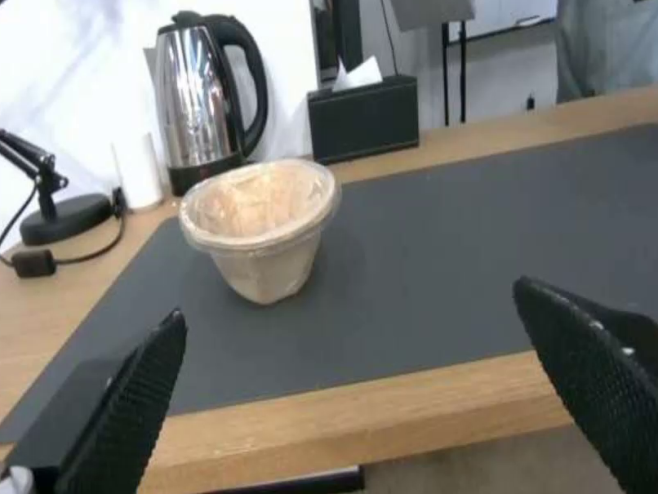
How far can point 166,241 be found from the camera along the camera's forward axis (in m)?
0.541

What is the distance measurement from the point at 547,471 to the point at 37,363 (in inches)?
51.20

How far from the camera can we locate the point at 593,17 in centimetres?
105.6

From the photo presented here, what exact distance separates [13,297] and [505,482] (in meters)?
1.235

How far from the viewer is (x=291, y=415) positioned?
0.240 metres

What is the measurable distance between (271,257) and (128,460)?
0.233 meters

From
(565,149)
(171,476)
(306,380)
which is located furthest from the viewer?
(565,149)

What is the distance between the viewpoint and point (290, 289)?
0.351 m

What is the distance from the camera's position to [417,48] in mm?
2716

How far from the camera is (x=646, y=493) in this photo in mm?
78

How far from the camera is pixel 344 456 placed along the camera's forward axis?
224 mm

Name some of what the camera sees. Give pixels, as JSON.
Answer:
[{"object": "beige bowl", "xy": [259, 226]}]

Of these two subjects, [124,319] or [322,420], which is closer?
[322,420]

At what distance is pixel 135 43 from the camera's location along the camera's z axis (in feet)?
2.590

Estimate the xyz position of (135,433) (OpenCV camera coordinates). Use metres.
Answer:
(-0.042, 0.031, 0.084)

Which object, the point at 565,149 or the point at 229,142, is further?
the point at 229,142

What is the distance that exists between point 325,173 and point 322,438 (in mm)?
231

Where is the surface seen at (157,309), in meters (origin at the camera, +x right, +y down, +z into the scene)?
(-0.168, 0.046, 0.383)
